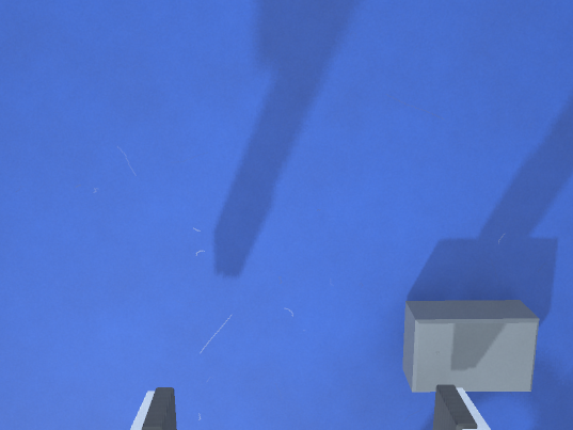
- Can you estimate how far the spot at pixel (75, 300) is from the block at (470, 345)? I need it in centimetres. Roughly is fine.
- 14 cm
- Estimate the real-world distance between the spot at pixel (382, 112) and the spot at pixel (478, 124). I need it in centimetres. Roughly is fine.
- 3 cm
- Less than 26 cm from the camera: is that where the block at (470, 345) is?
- yes
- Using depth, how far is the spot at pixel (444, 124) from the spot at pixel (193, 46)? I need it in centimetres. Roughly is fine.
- 9 cm
